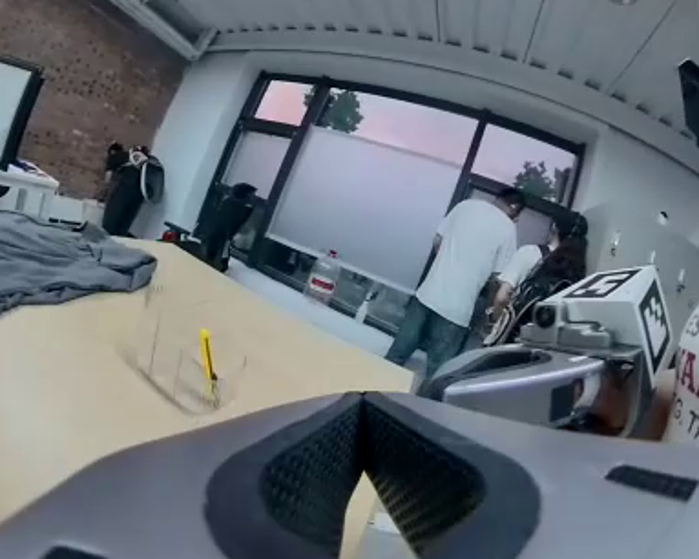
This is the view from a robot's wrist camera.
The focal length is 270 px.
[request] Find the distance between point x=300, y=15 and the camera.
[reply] 2.0 m
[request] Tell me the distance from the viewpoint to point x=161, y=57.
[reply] 2.5 m
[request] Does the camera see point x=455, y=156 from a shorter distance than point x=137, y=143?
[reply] Yes
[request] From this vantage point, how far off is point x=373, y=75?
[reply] 2.3 m
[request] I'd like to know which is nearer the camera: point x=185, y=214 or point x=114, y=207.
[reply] Point x=114, y=207
